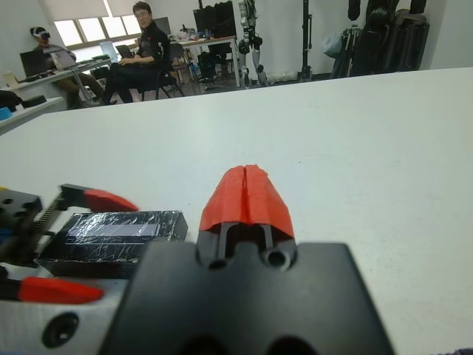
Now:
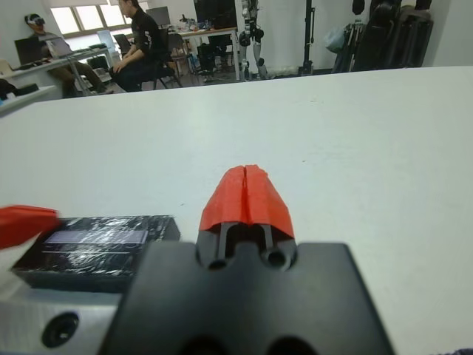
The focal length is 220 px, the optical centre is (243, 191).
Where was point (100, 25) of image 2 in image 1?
[103, 36]
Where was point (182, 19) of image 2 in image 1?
[183, 29]
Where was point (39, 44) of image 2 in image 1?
[44, 56]
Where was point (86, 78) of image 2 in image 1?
[89, 88]
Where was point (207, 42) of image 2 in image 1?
[207, 51]
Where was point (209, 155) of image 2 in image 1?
[213, 158]
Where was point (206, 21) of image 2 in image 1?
[206, 30]
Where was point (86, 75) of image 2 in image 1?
[90, 86]
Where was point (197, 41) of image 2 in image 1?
[198, 49]
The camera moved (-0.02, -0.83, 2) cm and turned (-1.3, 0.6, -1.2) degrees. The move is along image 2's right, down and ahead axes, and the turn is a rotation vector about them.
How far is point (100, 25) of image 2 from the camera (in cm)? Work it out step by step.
In image 1: (103, 36)
Lens distortion: small
Without the rotation = (103, 36) rotated by (1.3, -0.6, 1.2) degrees = (101, 24)
Shift in x = 101 - 100 = 1 px, too small to triangulate
Depth by eye ≈ 344.7 cm
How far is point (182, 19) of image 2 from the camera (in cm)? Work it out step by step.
In image 1: (183, 29)
Lens distortion: small
Without the rotation = (183, 29) rotated by (1.3, -0.6, 1.2) degrees = (183, 19)
Shift in x = 183 - 182 = 1 px, too small to triangulate
Depth by eye ≈ 329.6 cm
